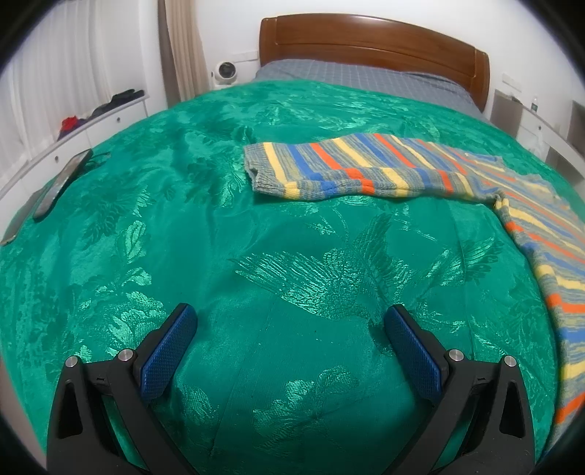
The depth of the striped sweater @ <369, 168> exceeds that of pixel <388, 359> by 9.5 cm.
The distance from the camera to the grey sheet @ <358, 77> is 100.8 cm.
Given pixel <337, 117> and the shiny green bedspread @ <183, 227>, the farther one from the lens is pixel <337, 117>.
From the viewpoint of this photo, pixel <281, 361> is 8.3 cm away.
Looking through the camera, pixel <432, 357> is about 6.1 cm away.
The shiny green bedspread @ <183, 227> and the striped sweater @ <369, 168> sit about 15.3 cm from each other.
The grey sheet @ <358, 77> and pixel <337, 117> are 107.5 cm apart.
